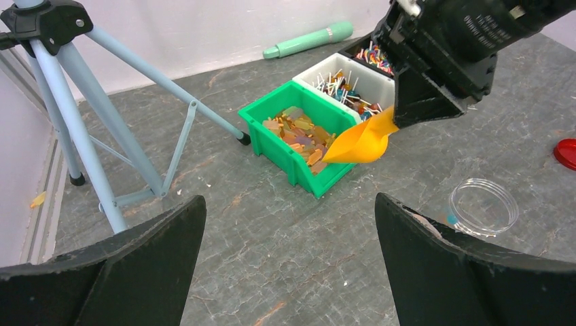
pixel column 343, row 188 z distance from camera: 18.2 inches
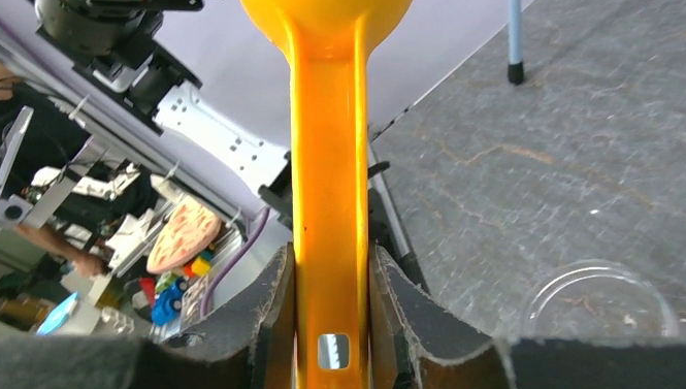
pixel column 166, row 95 z distance from camera: 21.0 inches
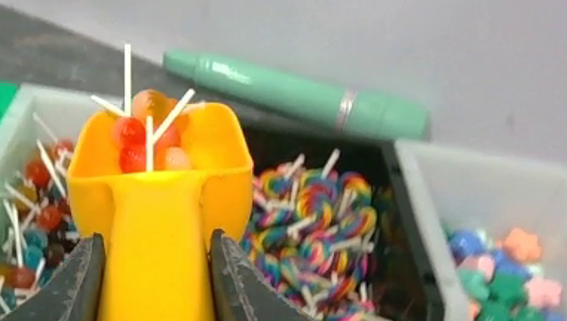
pixel column 180, row 292 z distance from camera: 4.6 inches
